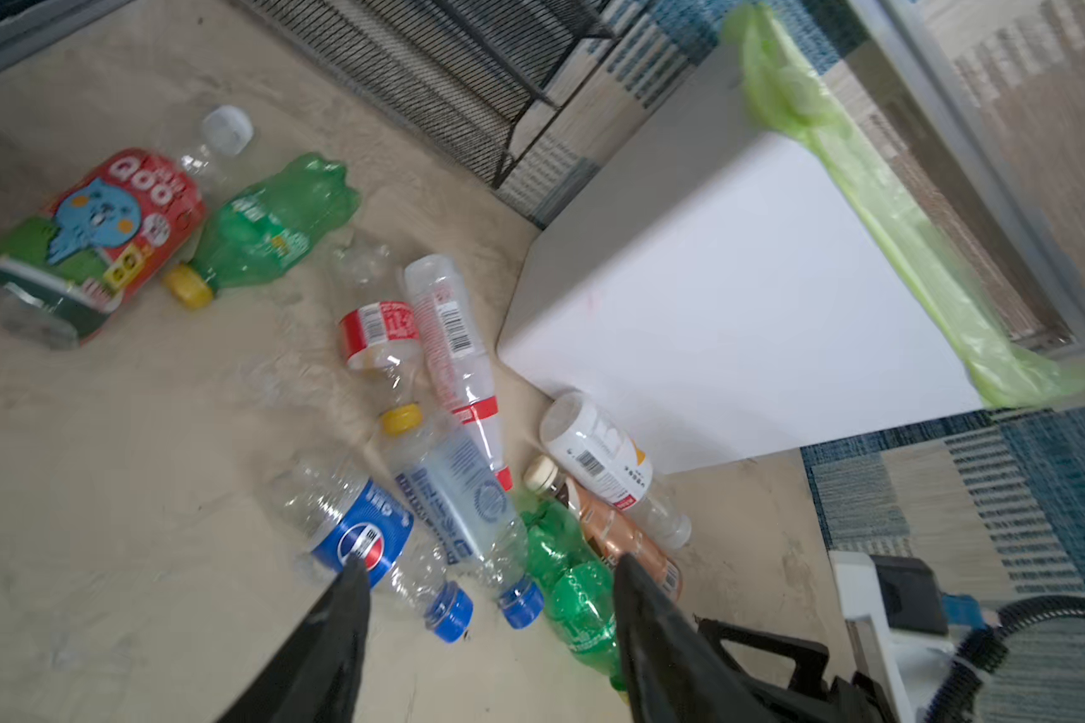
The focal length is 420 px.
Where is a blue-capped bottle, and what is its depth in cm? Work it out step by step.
Position in the image: (454, 492)
Opposite edges: (401, 406), (534, 620)
Span in pixels = sqrt((534 - 401)^2 + (620 - 406)^2) = 252 px
Actual span ≈ 17.8 cm
Distance from the camera = focal length * actual span / span in pixels = 420 * 17.8 / 252 = 29.7 cm
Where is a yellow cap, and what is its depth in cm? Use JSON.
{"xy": [193, 292], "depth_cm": 29.1}
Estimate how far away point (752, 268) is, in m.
0.29
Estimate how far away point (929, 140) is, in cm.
45.7
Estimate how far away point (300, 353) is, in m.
0.34
